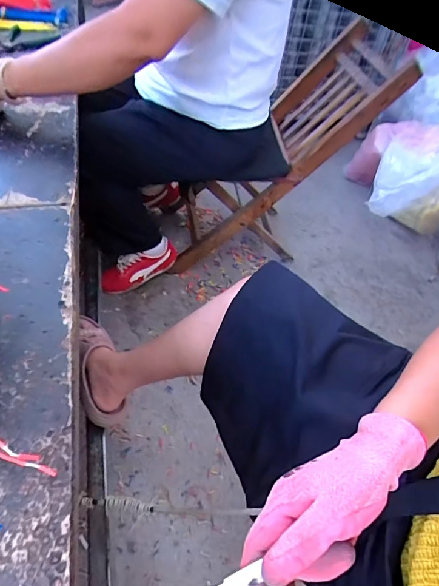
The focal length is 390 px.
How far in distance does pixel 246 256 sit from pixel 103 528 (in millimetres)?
842

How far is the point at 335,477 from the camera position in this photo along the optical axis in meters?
0.270

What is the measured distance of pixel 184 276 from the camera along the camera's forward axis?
47.79 inches

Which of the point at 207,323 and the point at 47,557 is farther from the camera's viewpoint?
the point at 207,323

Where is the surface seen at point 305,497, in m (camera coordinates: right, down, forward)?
(0.059, 0.140, 0.269)

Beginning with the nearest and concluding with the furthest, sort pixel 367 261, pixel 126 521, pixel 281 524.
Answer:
pixel 281 524
pixel 126 521
pixel 367 261

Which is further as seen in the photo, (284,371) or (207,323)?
(207,323)

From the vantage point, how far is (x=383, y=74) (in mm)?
1591

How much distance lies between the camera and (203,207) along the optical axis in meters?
1.405

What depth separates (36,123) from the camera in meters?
0.701

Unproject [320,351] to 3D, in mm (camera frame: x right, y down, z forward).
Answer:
(124, 72, 483)

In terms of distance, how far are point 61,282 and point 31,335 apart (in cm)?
7.8

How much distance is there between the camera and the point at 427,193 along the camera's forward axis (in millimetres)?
1309

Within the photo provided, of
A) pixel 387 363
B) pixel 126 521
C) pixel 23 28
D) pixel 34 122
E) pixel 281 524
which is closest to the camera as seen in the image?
pixel 281 524

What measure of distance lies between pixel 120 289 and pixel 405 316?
2.839 ft

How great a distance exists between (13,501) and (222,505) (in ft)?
1.991

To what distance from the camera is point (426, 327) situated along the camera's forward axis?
1.204 meters

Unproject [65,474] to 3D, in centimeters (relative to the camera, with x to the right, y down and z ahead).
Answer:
(-13.0, 15.3, 33.1)

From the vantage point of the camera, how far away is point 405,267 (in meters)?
1.355

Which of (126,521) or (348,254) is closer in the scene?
(126,521)

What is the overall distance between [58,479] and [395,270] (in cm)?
126.1

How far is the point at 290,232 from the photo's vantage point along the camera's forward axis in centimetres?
138.7

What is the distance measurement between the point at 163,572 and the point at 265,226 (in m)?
0.909
